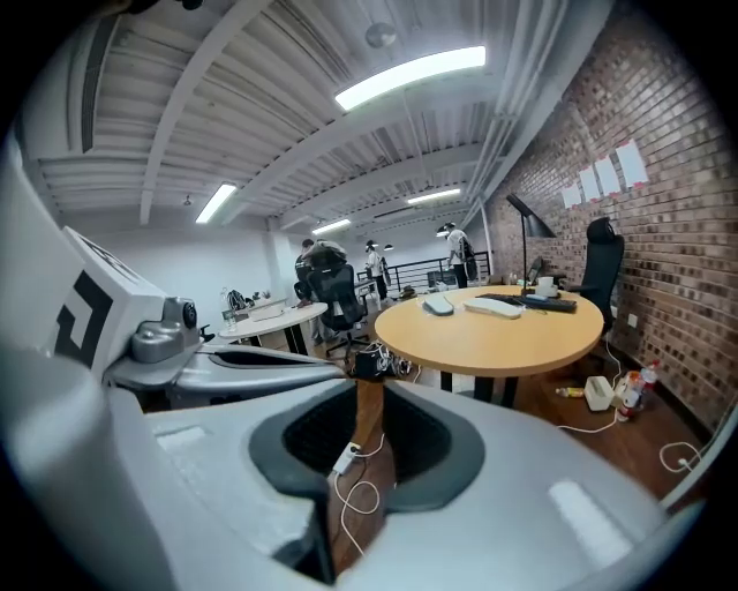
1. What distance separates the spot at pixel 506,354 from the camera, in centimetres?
Approx. 34.6 centimetres.
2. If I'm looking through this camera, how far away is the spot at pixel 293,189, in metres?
Approx. 3.216 metres.
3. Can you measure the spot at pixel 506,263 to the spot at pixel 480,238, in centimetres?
Approx. 153.0 centimetres.
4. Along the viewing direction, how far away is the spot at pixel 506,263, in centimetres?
Approx. 346.5 centimetres.
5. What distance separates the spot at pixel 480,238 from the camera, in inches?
Approx. 182.4 inches.
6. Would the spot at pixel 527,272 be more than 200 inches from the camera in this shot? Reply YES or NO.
NO.
